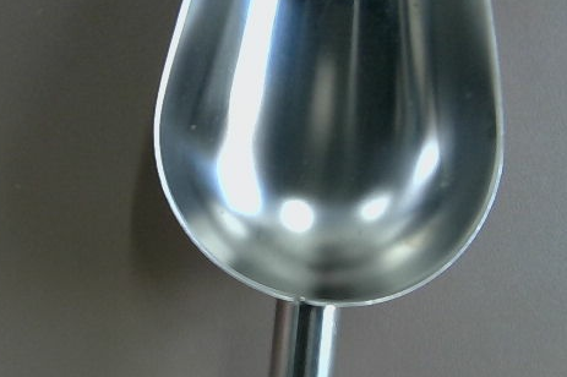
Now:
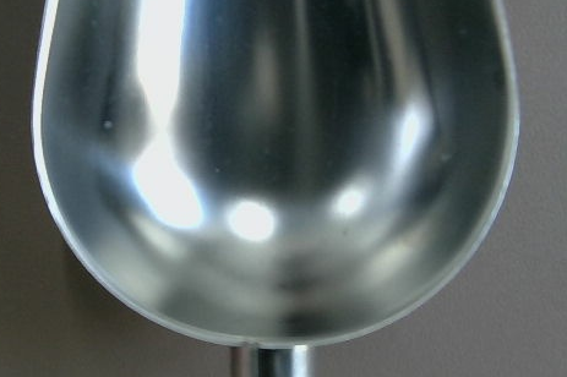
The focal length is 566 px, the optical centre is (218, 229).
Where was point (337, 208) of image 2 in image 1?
[360, 214]
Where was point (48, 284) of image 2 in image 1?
[110, 248]
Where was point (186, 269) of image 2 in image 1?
[247, 245]
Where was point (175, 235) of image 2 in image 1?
[240, 219]
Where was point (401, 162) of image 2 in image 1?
[408, 190]
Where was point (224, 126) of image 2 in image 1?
[282, 144]
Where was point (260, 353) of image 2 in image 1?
[301, 308]
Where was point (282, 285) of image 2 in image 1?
[315, 266]
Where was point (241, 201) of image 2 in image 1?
[291, 199]
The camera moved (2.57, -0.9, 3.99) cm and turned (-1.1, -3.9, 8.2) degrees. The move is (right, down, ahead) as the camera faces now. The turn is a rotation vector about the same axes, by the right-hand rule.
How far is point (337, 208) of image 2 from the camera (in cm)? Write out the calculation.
Match in image 1: (360, 214)
Lens distortion: small
Without the rotation = (360, 214) rotated by (1.1, 3.9, -8.2) degrees = (397, 179)
Parallax in x = 397 - 337 = 60 px
Pixels from centre = 397 - 218 = 179 px
Depth = (focal length × move right - pixels from centre × move ahead) / parallax = (566 × 2.57 - 179 × 3.99) / 60 = (1454.62 - 714.21) / 60 = 740.41 / 60 = 12.3 cm
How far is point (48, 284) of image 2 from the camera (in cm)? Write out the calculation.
Match in image 1: (110, 248)
Lens distortion: small
Without the rotation = (110, 248) rotated by (1.1, 3.9, -8.2) degrees = (152, 249)
Parallax in x = 152 - 48 = 104 px
Pixels from centre = 152 - 218 = -66 px
Depth = (focal length × move right - pixels from centre × move ahead) / parallax = (566 × 2.57 - (-66) × 3.99) / 104 = (1454.62 - (-263.34)) / 104 = 1717.96 / 104 = 16.5 cm
